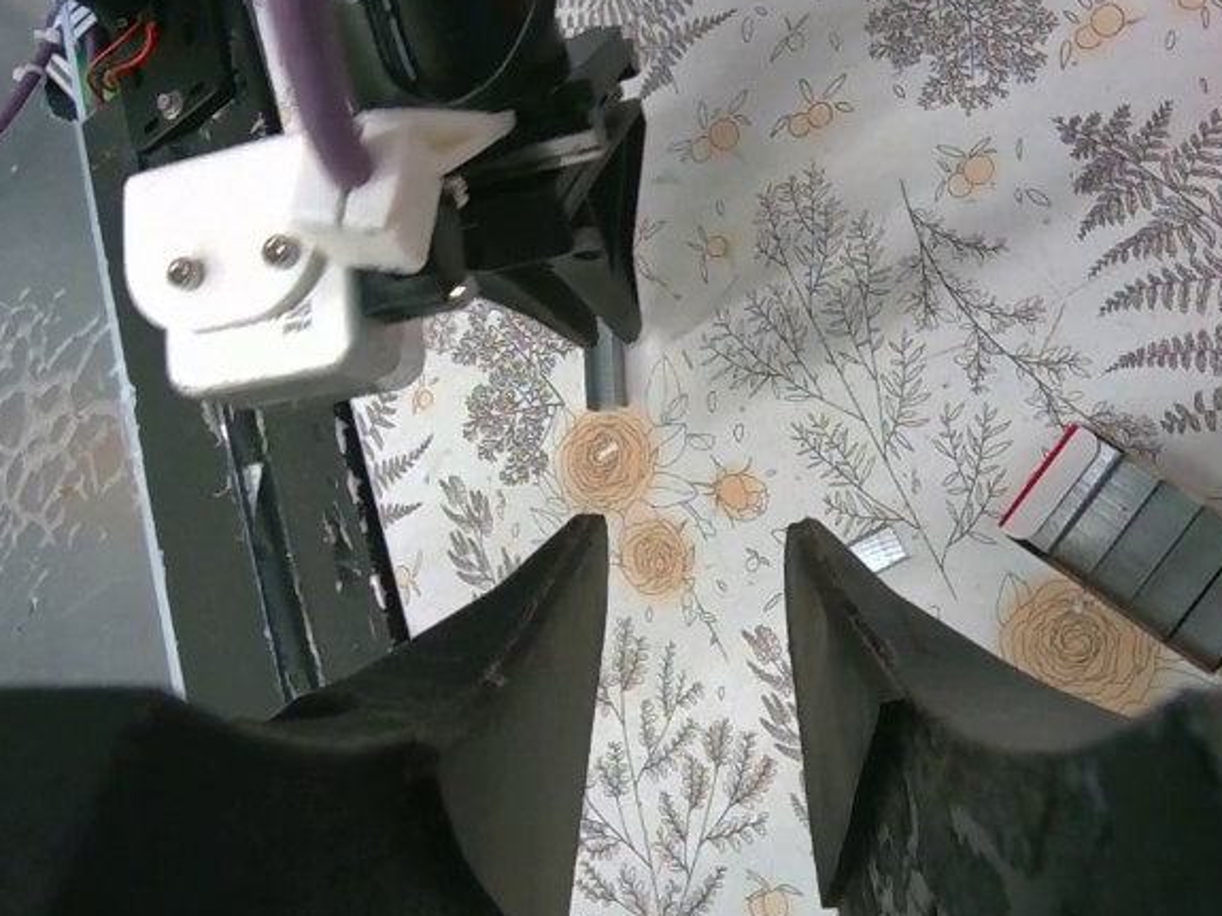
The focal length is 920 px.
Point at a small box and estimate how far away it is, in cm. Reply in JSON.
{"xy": [1150, 549], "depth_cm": 26.0}
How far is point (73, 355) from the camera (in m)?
0.480
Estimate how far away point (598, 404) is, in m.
0.346
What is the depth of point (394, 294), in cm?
15.9
